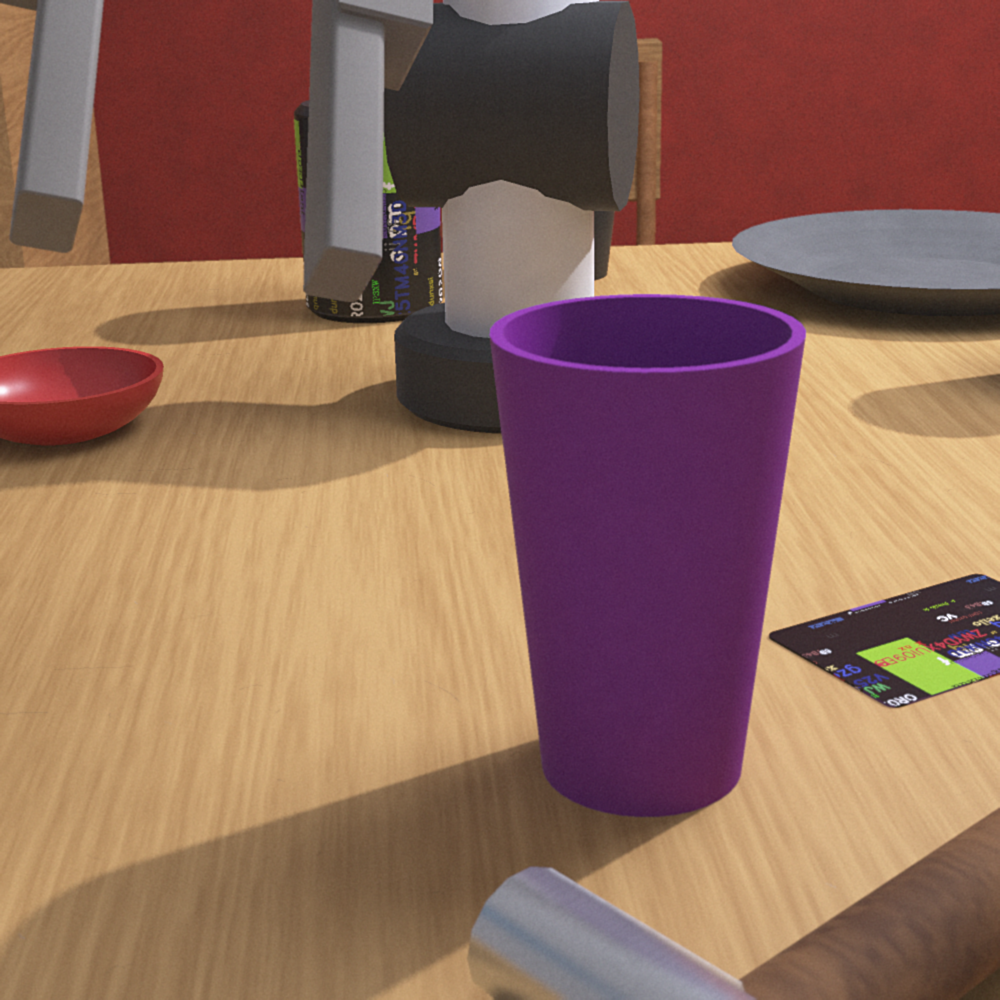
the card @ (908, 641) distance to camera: 46 cm.
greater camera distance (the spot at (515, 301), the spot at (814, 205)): The spot at (814, 205).
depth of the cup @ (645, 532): 34 cm.
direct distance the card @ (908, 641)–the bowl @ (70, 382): 40 cm.
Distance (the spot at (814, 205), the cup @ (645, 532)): 269 cm.
